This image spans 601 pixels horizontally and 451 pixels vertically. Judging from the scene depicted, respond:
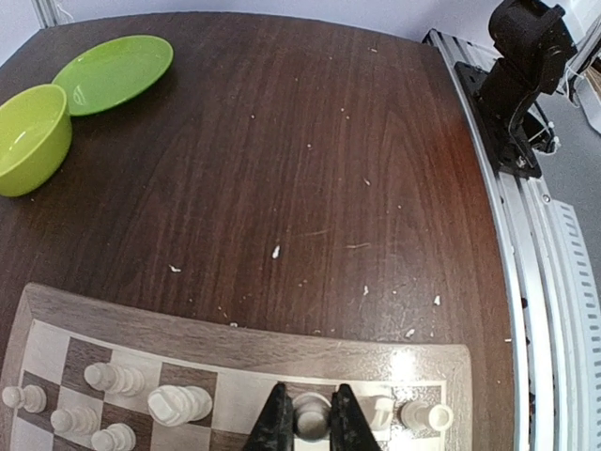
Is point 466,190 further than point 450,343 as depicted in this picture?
Yes

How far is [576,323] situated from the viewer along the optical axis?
20.5 cm

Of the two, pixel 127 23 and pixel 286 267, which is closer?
pixel 286 267

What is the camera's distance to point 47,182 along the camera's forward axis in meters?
0.212

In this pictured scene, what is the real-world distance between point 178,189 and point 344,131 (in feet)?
0.494

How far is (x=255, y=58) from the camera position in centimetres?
31.7

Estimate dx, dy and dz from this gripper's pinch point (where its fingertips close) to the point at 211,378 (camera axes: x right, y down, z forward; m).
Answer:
(-0.051, 0.020, 0.052)

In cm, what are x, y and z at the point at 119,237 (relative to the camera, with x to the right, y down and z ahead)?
(-13.6, 0.2, 19.9)

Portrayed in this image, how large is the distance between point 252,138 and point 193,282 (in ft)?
0.429

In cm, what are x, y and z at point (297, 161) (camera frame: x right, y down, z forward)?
(-1.0, -5.9, 24.9)

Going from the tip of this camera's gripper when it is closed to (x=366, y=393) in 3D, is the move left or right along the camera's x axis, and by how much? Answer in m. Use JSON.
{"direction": "right", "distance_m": 0.029}

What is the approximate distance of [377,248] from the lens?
0.220 metres

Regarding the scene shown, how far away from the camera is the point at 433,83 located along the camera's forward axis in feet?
1.115

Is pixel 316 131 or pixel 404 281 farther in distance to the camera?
pixel 316 131

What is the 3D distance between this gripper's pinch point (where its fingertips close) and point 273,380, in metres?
0.062

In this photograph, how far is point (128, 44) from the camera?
11.66 inches

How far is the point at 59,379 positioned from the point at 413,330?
22.1cm

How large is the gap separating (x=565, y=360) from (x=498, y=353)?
79 millimetres

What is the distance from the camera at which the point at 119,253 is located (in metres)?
0.194

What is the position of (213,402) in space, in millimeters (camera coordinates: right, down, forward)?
(-48, 84, 139)

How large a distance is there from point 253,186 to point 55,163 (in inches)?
6.75

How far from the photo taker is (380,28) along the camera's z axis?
43.8 centimetres

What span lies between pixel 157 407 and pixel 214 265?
0.118 meters

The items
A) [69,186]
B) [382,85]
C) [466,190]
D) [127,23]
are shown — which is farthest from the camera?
[127,23]

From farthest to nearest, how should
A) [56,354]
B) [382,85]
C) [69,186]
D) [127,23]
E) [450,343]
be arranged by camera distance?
1. [127,23]
2. [382,85]
3. [69,186]
4. [450,343]
5. [56,354]

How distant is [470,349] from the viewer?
19.2 cm

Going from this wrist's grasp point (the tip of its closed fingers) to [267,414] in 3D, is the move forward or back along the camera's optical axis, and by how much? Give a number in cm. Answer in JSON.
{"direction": "back", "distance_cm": 2.0}
